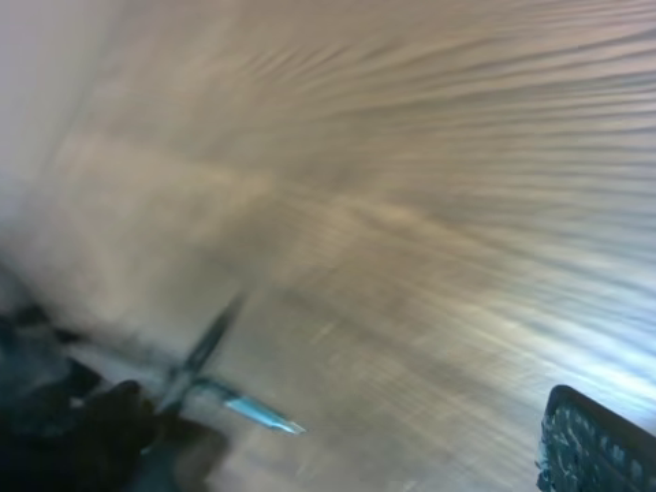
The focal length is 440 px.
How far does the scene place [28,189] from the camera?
78.2 cm

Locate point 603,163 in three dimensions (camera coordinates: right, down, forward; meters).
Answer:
(0.130, -0.039, 0.200)

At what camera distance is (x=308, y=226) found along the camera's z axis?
1.032 ft

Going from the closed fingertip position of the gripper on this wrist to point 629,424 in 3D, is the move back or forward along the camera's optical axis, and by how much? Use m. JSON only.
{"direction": "back", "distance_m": 0.023}

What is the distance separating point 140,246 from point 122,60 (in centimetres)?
41.8

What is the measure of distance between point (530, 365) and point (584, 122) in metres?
0.123

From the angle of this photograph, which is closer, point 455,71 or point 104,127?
point 455,71

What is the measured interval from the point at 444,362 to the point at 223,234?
0.745 ft

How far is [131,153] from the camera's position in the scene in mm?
565

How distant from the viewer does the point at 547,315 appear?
194 mm

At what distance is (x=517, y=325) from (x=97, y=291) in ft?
1.468

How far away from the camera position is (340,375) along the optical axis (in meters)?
0.256

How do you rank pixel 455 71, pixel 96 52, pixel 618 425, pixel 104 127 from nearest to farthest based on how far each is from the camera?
pixel 618 425 → pixel 455 71 → pixel 104 127 → pixel 96 52

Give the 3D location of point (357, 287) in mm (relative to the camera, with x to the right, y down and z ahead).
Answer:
(18, 25, 269)

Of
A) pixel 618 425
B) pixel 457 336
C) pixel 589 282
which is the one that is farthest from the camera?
pixel 457 336

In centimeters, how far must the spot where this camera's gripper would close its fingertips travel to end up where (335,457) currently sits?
16.6

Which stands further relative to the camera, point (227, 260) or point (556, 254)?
point (227, 260)

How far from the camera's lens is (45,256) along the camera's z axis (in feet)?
2.088

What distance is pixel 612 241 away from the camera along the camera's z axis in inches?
7.36

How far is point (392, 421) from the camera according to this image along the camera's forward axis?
0.226 metres

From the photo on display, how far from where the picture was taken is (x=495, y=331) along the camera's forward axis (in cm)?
20.7

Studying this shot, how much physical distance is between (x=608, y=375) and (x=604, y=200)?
0.078 m

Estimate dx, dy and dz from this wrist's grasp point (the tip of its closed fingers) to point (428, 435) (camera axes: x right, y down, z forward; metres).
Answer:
(0.043, 0.057, 0.117)

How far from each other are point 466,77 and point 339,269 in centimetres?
14.4

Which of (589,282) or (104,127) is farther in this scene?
(104,127)

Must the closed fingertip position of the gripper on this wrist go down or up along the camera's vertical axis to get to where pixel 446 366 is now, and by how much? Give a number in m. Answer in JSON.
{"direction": "down", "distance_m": 0.026}

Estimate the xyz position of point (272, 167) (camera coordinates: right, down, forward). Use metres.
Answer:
(-0.044, -0.064, 0.366)
